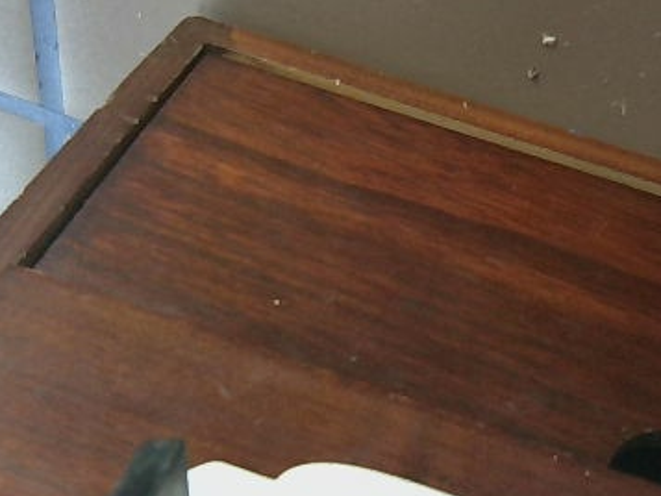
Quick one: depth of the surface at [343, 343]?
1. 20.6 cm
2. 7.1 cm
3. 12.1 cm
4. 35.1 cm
1
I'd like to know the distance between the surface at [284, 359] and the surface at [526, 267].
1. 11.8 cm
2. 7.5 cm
2
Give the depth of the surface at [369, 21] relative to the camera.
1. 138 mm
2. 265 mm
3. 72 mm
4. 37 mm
2
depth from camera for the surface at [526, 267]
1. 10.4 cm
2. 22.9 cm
2
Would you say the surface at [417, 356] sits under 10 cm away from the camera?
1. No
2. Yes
1
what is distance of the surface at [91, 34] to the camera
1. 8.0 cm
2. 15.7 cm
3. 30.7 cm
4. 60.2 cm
3
